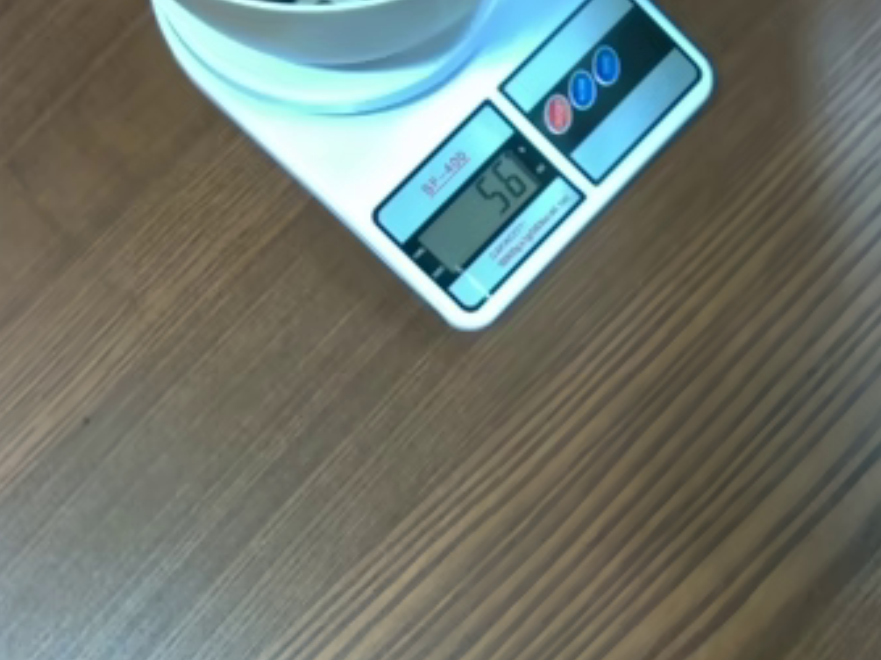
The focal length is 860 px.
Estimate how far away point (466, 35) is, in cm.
31.6
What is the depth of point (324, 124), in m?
0.327
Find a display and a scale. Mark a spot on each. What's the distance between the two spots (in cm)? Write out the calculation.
Display: pixel (503, 188), depth ≈ 32.9 cm
Scale: pixel (466, 145), depth ≈ 32.8 cm
Difference across the image ≈ 2.1 cm
Depth difference = 32.9 - 32.8 = 0.1 cm
Straight-line distance = √(difference across the image² + depth difference²) = √(2.1² + 0.1²) = 2.1 cm
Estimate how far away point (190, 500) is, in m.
0.332
